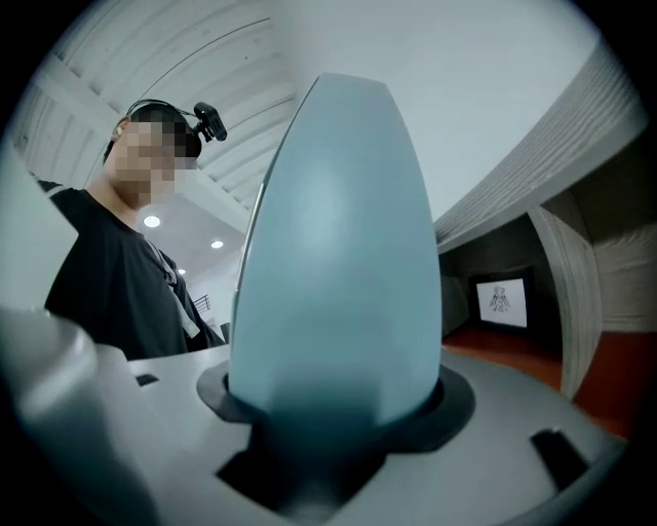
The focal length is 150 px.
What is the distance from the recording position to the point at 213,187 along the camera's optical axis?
4.524 feet

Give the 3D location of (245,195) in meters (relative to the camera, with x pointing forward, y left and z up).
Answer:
(1.886, 1.164, 0.923)

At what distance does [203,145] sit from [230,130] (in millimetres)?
297

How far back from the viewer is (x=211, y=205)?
4.833 ft

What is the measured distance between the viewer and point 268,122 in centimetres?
114.4

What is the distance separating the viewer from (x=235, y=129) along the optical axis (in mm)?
1059

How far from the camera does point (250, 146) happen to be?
1295 mm

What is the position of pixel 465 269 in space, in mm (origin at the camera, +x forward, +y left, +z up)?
(305, -327, -17)

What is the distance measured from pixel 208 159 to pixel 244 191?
64.8 centimetres

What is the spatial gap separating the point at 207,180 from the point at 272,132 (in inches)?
33.94

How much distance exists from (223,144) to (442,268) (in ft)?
6.406

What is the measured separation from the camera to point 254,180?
172.0 centimetres

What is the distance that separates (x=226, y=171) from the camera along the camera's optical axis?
4.628 feet

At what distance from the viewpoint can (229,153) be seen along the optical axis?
1.250 m

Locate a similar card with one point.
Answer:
[500, 301]
